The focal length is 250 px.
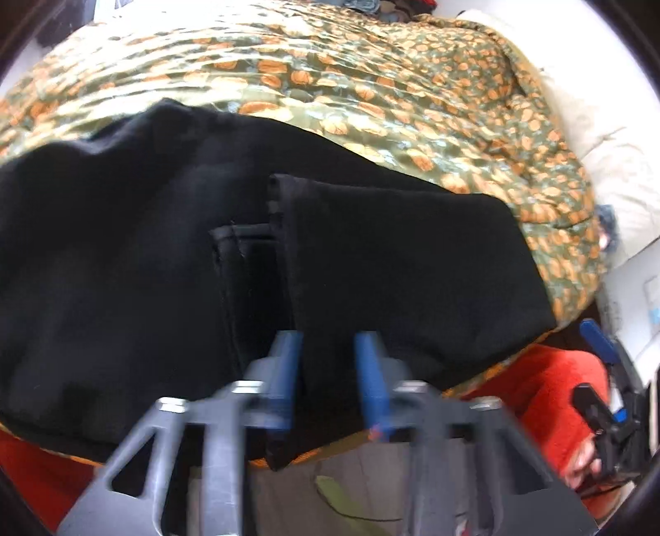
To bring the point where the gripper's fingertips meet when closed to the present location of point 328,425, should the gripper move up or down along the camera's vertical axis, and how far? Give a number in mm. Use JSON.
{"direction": "down", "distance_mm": 49}

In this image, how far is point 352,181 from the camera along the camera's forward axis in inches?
7.70

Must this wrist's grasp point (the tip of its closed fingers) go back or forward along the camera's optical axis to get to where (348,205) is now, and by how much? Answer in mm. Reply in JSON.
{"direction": "forward", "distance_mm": 32}

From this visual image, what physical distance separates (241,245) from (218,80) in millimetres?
258

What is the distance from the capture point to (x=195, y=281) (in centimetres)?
12.1

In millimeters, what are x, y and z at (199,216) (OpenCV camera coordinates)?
(-76, -34, 137)

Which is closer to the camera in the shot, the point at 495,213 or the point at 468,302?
the point at 468,302

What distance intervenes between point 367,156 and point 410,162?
2.32 inches

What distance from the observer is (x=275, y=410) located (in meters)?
0.070

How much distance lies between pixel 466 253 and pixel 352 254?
0.113m

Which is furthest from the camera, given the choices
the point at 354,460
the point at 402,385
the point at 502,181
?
the point at 354,460

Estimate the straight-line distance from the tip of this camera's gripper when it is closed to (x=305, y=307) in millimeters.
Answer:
21

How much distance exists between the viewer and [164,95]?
0.184 meters

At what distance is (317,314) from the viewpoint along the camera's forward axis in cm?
12.8

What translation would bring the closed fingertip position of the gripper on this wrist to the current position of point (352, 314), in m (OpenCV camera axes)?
(0.015, -0.012, 0.008)

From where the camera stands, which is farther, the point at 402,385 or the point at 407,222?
the point at 407,222

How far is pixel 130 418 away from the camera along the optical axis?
0.080 m

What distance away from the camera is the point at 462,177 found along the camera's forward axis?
286 mm

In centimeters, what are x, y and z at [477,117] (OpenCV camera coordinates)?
(41.4, -42.4, 50.9)

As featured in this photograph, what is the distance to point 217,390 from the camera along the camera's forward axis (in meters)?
0.106

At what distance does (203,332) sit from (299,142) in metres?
0.154

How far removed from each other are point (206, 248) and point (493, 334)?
0.719ft

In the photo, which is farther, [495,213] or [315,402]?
[495,213]

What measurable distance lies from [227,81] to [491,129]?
692 mm

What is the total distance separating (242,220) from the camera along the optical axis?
0.145 meters

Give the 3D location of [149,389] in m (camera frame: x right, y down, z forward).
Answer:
(-0.084, 0.056, 0.091)

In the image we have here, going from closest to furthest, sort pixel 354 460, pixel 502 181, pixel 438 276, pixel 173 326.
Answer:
pixel 173 326 → pixel 438 276 → pixel 502 181 → pixel 354 460
